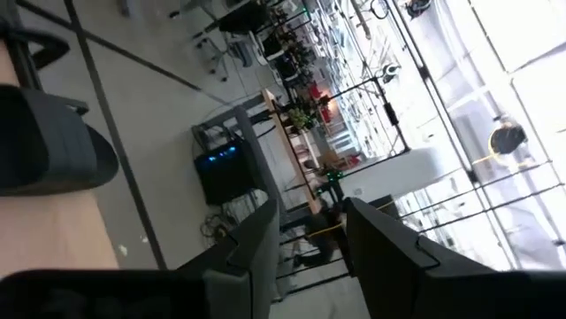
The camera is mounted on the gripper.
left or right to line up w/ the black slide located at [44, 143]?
left
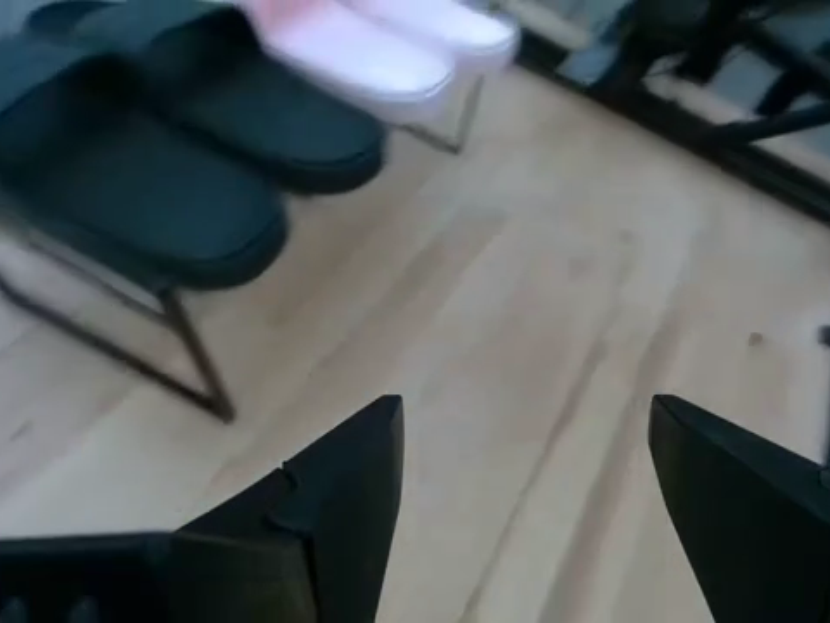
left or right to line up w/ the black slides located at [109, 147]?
left
